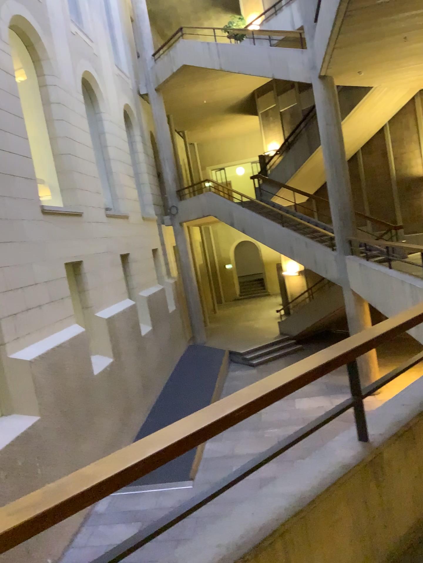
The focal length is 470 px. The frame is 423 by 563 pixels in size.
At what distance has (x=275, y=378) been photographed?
1695 millimetres

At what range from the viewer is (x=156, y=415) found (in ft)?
4.94

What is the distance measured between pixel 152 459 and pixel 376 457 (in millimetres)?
1142

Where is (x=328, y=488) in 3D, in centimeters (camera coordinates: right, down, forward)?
(45, 81, 179)

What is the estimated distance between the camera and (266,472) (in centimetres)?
185

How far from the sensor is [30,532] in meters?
1.08

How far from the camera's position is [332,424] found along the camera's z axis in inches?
80.0

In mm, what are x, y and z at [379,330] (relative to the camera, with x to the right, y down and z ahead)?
(760, 247, 2115)

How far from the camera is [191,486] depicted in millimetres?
1473

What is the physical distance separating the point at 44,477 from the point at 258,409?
709 millimetres

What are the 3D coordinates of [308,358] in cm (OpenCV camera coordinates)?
(38, 33, 184)

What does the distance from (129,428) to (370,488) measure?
113 cm

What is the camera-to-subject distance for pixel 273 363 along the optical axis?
6.22 ft

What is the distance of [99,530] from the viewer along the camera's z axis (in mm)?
1293

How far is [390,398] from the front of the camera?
2.39 m

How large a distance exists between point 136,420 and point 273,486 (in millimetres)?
686
